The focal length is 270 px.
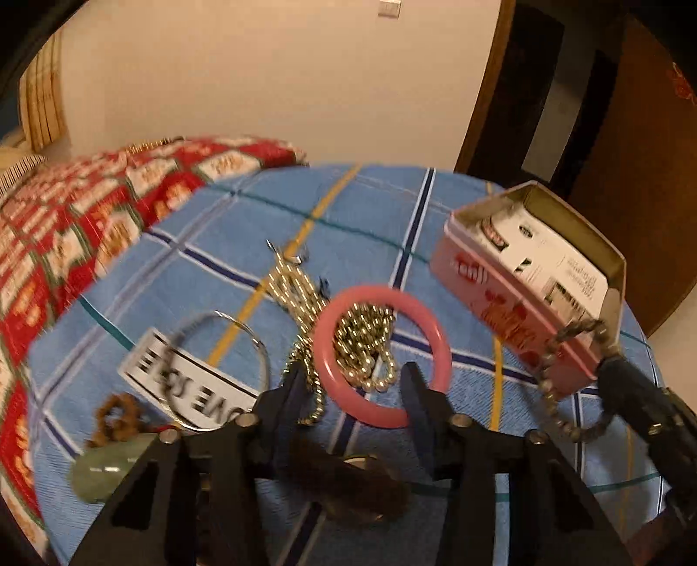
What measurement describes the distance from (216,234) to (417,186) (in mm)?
207

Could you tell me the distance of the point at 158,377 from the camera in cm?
11.6

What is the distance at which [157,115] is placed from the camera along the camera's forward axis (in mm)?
1010

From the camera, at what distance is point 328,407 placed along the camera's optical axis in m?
0.125

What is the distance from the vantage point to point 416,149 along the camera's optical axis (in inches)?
43.11

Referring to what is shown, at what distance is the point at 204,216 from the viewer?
191 mm

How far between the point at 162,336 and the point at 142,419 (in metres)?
0.052

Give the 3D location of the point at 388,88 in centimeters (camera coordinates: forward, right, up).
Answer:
(89.0, 16.1, 91.9)

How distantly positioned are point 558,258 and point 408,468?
0.266 m

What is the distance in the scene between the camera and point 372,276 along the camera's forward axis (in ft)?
0.598

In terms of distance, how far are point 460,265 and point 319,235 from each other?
0.105 metres

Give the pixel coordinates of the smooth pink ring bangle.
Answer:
(431, 322)

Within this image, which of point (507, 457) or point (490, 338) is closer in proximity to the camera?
point (507, 457)

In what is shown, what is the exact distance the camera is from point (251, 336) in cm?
14.4

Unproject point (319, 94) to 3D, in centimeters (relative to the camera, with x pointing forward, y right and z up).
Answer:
(95.5, -14.4, 93.8)

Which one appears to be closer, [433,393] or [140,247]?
[433,393]

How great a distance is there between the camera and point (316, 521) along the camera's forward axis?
3.44 inches

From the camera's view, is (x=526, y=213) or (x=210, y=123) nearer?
(x=526, y=213)
